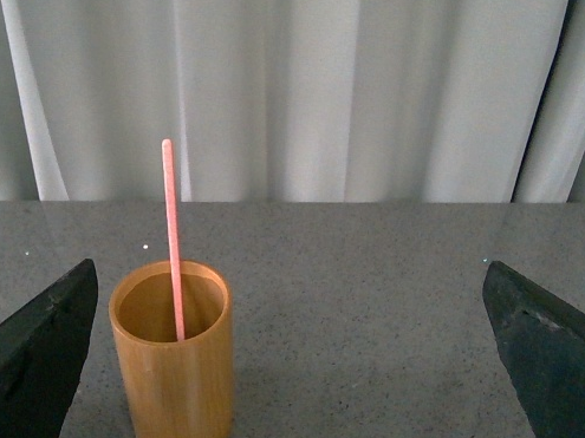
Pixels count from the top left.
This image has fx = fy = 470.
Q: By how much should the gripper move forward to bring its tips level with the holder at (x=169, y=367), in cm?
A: ~11.3 centimetres.
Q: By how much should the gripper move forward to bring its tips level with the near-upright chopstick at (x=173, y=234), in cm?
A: ~19.4 centimetres.
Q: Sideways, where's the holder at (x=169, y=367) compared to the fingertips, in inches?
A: 2.1 inches left.
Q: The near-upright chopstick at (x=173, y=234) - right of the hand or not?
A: No.
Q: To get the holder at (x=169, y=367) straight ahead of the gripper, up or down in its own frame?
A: Down.
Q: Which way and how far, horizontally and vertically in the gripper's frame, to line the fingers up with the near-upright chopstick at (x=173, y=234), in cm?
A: 5.9 centimetres left; 14.2 centimetres down.
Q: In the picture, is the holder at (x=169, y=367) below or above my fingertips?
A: Below.
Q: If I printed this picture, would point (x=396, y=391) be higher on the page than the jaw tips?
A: No.
